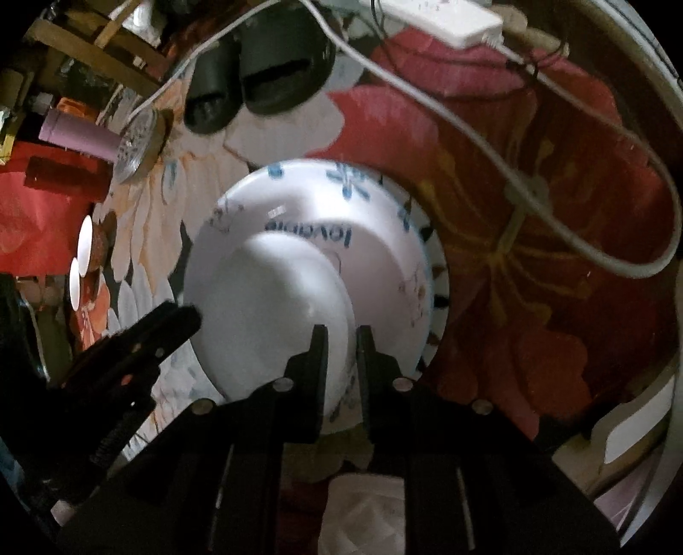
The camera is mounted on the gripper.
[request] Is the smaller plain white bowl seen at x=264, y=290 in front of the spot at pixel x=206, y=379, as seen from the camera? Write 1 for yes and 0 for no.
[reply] 1
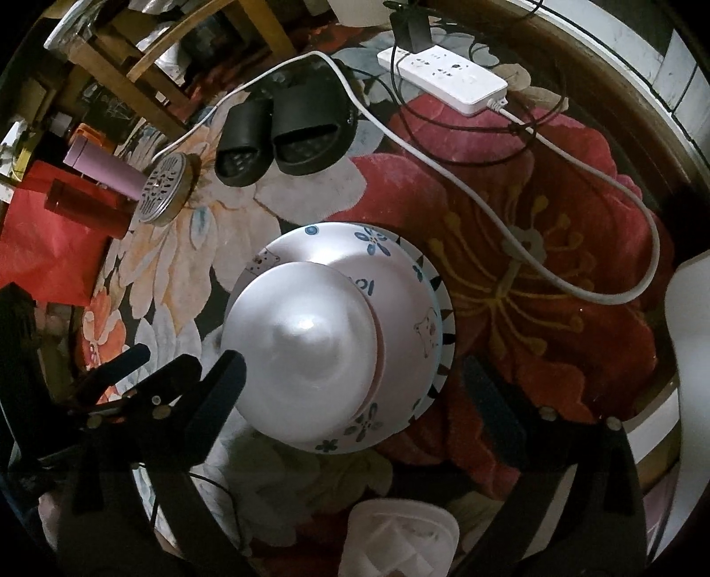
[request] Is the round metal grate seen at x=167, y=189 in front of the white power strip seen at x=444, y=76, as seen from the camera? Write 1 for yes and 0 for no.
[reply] 0
